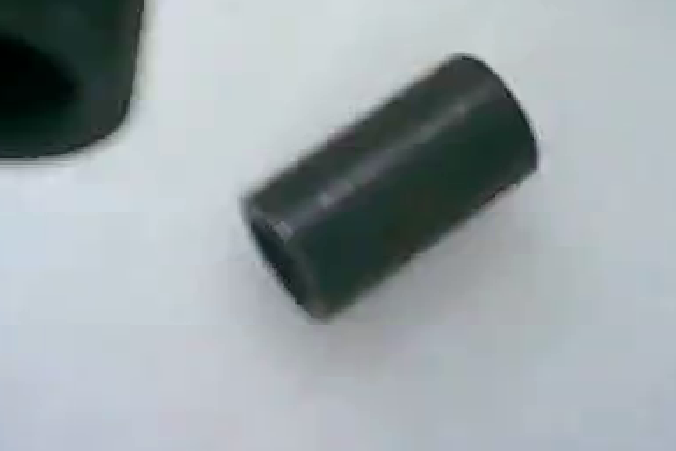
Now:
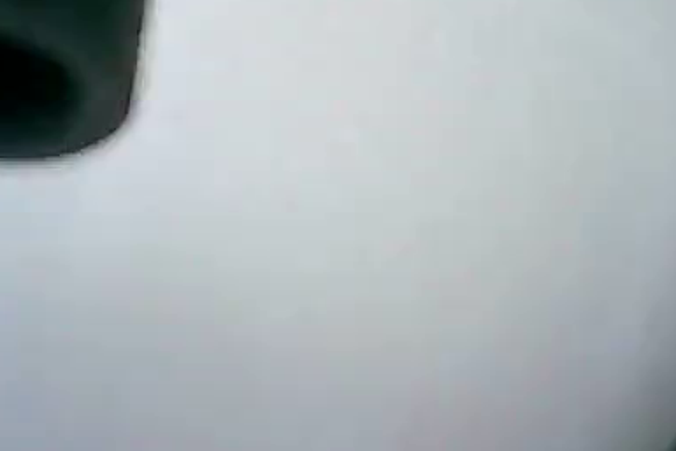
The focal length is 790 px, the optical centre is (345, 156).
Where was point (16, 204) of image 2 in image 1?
[168, 262]
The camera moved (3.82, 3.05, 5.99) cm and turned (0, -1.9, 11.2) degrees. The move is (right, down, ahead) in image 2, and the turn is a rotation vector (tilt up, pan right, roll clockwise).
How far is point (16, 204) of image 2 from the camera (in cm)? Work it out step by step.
Same point in image 1: (168, 262)
Lens distortion: small
With the camera's turn undone = (168, 262) rotated by (0, 1.9, -11.2) degrees = (219, 291)
Parallax in x = 219 - 16 = 203 px
Pixels from centre = 219 - 345 = -126 px
Depth = (focal length * move right - pixels from centre * move ahead) / parallax = (790 * 3.82 - (-126) * 5.99) / 203 = (3017.8 - (-754.74)) / 203 = 3772.54 / 203 = 18.6 cm
